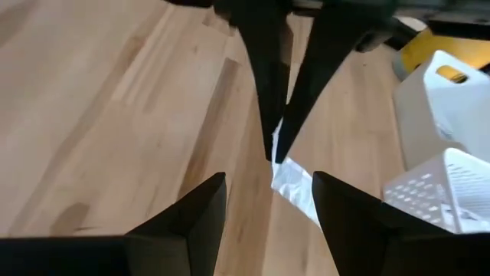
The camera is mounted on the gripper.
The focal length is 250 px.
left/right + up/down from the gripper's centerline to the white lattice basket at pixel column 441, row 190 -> right: 16.4 centimeters, down: 6.8 centimeters
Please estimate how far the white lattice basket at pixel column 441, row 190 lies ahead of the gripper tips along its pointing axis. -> 9.9 centimeters
